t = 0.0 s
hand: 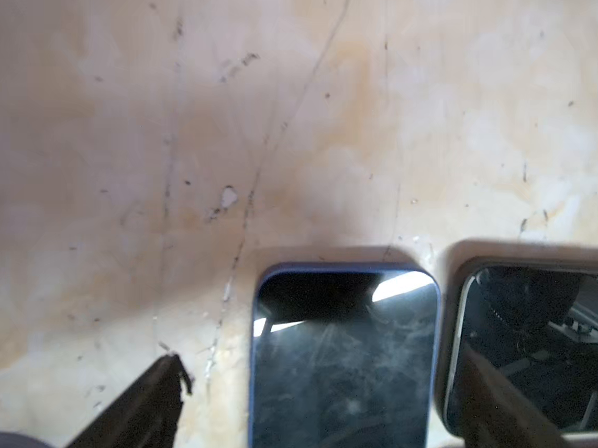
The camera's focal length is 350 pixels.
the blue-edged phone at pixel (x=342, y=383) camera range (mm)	137
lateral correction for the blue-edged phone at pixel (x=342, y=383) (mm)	right 10
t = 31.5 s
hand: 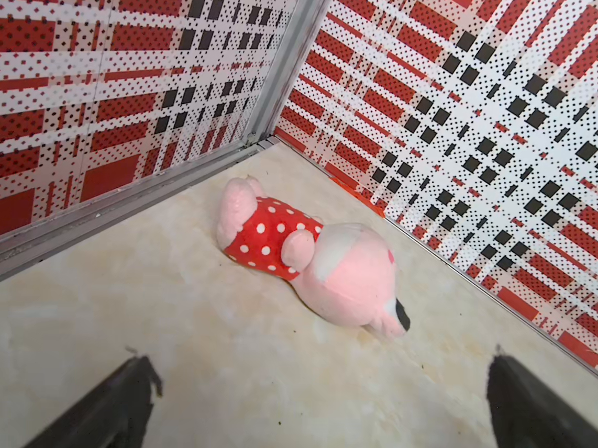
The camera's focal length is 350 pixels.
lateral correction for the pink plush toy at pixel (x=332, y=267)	right
